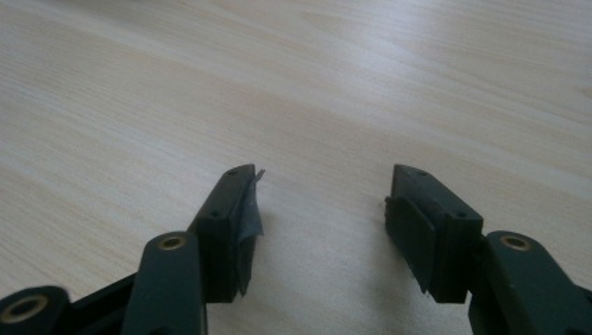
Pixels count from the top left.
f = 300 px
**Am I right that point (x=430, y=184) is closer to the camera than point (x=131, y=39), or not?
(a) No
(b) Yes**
b

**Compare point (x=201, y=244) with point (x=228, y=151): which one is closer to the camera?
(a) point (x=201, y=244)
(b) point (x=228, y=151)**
a

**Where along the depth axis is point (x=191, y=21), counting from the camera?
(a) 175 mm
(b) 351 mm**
a

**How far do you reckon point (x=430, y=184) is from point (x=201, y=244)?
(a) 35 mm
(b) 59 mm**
b

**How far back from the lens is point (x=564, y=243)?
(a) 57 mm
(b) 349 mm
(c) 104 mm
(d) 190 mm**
c

